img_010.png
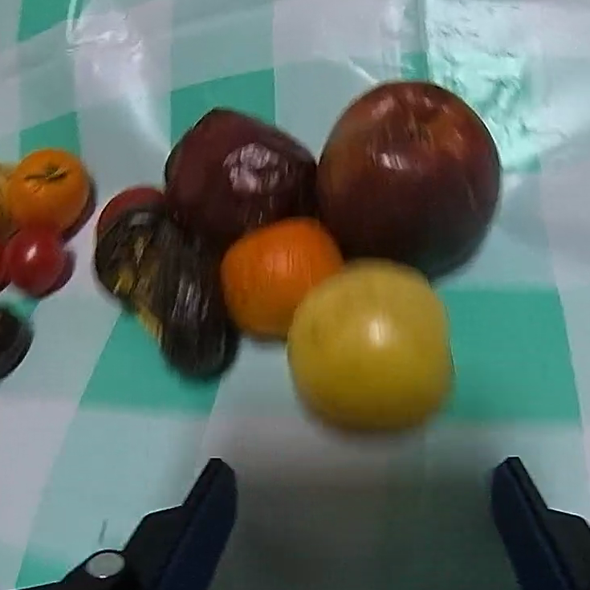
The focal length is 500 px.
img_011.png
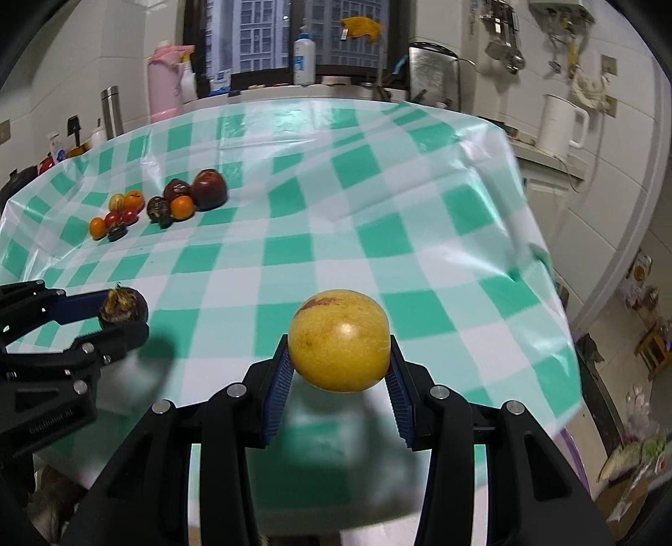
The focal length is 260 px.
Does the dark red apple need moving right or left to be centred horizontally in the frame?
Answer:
Right
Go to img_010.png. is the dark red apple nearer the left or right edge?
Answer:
Right
